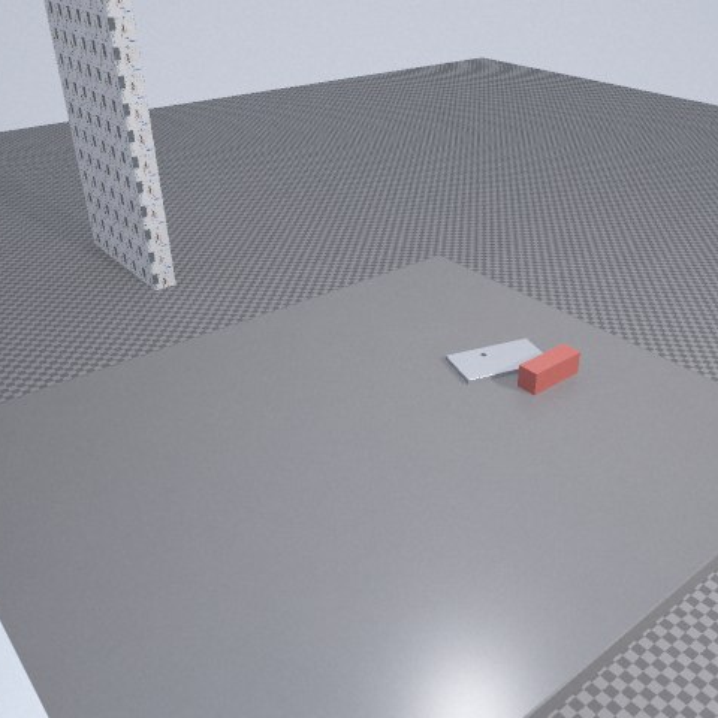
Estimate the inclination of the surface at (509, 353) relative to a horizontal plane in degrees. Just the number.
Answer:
0
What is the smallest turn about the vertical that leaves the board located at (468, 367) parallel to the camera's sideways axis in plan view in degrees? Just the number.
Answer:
20
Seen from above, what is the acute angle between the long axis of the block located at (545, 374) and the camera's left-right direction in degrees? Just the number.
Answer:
38
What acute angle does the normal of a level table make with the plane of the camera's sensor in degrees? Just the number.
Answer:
31
